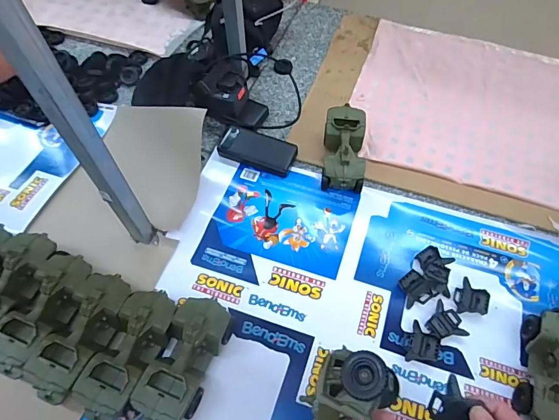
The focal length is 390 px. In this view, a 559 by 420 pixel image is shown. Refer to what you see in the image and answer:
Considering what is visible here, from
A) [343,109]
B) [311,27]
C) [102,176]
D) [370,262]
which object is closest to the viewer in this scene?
[102,176]

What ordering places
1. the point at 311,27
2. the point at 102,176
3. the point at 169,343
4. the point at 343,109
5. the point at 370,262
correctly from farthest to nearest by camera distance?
the point at 311,27 → the point at 343,109 → the point at 370,262 → the point at 169,343 → the point at 102,176

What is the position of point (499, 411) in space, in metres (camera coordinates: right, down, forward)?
(0.221, 0.202, 0.371)

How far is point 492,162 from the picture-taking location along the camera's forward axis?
31.02 inches

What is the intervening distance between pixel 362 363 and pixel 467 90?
2.592 feet

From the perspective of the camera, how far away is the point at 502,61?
95.0 cm

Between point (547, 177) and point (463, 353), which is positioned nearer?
point (463, 353)

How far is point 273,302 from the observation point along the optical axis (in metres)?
0.654

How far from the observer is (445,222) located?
2.379ft

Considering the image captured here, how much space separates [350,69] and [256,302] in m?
0.611

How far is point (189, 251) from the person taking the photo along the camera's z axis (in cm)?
70.3

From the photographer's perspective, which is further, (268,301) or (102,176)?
(268,301)

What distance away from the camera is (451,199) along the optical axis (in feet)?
2.530

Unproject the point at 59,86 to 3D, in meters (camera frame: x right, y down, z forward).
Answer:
(-0.235, -0.130, 0.435)

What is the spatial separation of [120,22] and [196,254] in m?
0.713

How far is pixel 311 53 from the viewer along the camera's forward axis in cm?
98.9

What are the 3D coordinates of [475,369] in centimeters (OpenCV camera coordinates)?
(30.9, 25.2, 58.8)

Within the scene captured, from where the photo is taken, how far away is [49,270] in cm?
61.3

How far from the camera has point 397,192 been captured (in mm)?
768

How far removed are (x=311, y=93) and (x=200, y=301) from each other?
0.552 m

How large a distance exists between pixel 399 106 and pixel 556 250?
0.430 meters

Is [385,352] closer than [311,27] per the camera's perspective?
Yes

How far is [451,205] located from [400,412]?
0.394m
